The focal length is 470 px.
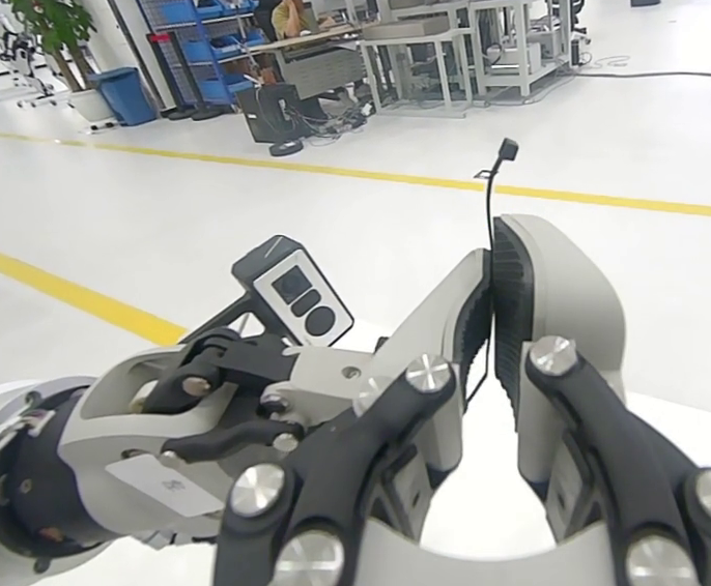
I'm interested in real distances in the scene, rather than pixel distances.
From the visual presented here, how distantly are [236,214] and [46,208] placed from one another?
1489mm

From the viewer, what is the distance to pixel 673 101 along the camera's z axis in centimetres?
274.2

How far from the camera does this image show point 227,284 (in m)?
2.303

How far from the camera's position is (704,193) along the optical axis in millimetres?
1793

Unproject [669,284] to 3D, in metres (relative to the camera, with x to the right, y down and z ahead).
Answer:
(1.130, -0.021, 1.450)

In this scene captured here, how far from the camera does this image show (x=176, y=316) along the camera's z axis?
2180mm

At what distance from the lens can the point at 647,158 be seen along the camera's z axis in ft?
7.252

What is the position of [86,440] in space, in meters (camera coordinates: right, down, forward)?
(-0.085, 0.048, 0.194)

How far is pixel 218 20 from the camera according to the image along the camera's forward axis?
14.888ft

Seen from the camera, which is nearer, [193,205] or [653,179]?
[653,179]

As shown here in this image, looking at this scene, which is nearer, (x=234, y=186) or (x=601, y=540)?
(x=601, y=540)

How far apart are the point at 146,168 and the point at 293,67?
135.2cm

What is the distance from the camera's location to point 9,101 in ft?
21.868

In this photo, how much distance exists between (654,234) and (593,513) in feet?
6.697

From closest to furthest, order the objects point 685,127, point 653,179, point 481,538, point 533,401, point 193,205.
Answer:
point 533,401 → point 481,538 → point 653,179 → point 685,127 → point 193,205

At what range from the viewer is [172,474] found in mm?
191

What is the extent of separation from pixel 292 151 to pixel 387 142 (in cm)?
72.4

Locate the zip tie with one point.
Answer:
(502,157)
